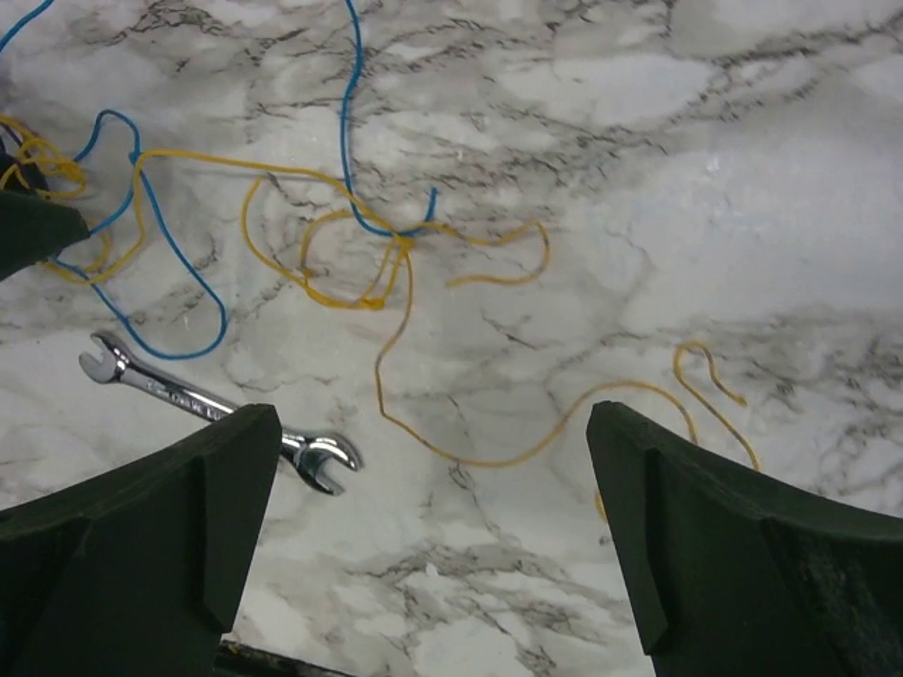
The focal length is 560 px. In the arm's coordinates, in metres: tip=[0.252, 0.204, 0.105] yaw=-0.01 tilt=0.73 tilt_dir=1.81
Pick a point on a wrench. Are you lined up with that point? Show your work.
Wrench: pixel (308, 450)
Spot straight below the gripper: (486, 353)
Error right in the picture ≈ -0.084 m
Error up in the picture ≈ -0.047 m
Picture right, in the arm's axes = (cos(yaw), sin(yaw)) = (cos(-0.01), sin(-0.01)) = (1.000, -0.010)
Picture up, in the arm's axes = (-sin(yaw), cos(yaw)) = (0.010, 1.000)
Move = error right * picture right + error up * picture up = -0.084 * (1.000, -0.010) + (-0.047) * (0.010, 1.000) = (-0.084, -0.046) m
New position = tip + move = (0.252, 0.204) + (-0.084, -0.046) = (0.168, 0.158) m
Length of the move = sqrt((-0.084)^2 + (-0.046)^2) = 0.096 m
Lined up (within 0.02 m)? 0.096 >= 0.02, so no
